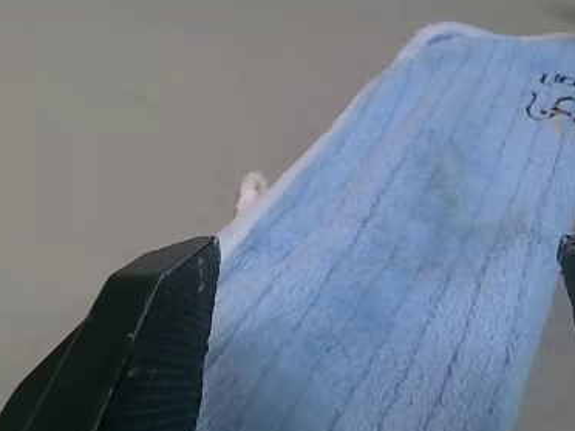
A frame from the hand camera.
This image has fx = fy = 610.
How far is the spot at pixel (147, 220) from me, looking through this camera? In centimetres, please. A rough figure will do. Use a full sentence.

The estimated depth of the spot at pixel (147, 220) from the camera is 22 cm.

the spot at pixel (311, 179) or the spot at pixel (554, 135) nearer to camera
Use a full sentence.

Measured from the camera, the closer of the spot at pixel (311, 179) and the spot at pixel (554, 135) is the spot at pixel (311, 179).

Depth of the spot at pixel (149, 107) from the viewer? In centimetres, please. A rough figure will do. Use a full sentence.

The z-distance from the camera to the spot at pixel (149, 107) is 28 cm.

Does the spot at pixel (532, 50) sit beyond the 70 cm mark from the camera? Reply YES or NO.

NO.

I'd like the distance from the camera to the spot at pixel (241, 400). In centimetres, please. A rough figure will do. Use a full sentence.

From the viewpoint of this photo, the spot at pixel (241, 400) is 14 cm away.

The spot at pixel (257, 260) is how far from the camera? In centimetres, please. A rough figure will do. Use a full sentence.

From the lens, the spot at pixel (257, 260) is about 18 cm away.

